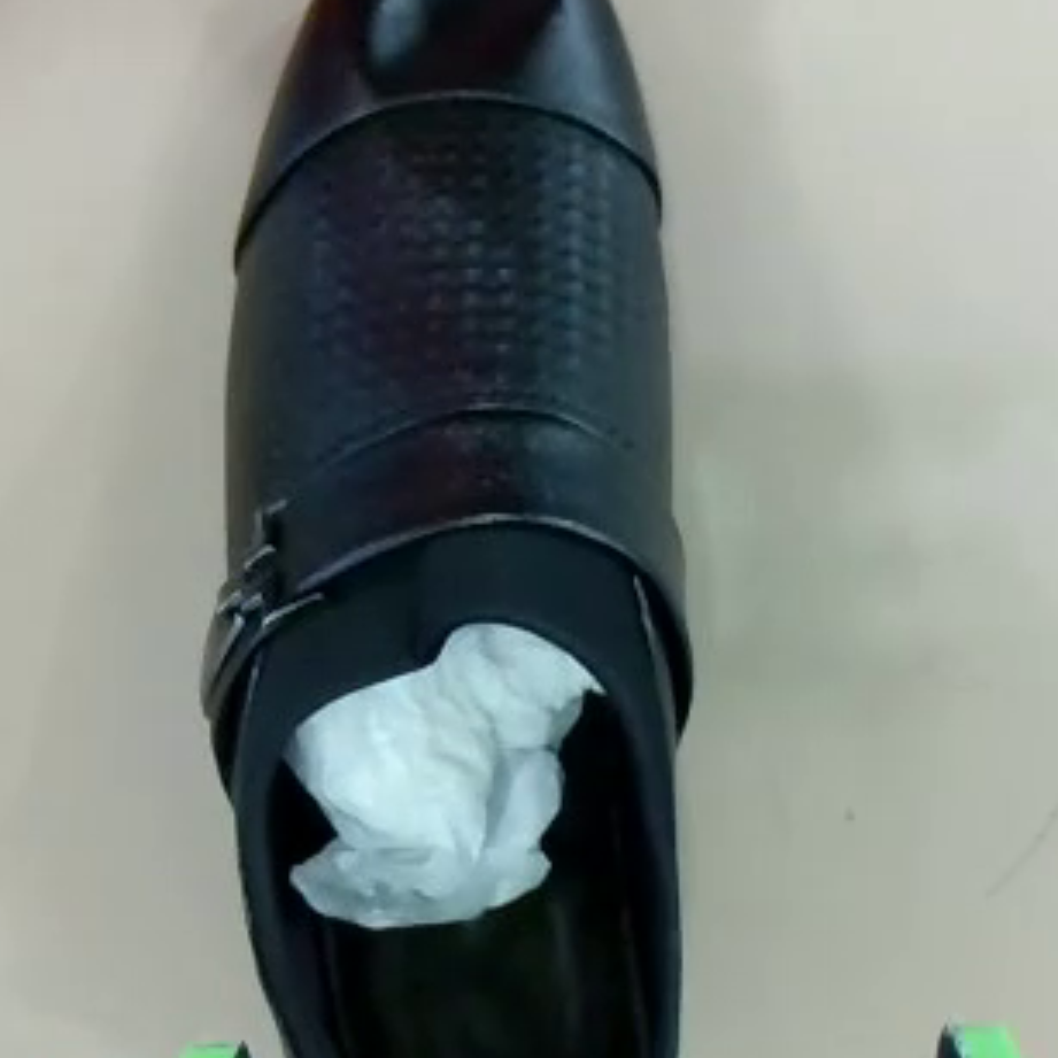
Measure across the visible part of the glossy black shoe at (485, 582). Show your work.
Real span: about 7.2 cm
Opposite edges: (225, 582), (680, 582)
Span in the image = 680 - 225 = 455 px
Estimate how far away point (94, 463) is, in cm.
26.2
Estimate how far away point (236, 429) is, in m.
0.220
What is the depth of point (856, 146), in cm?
26.0
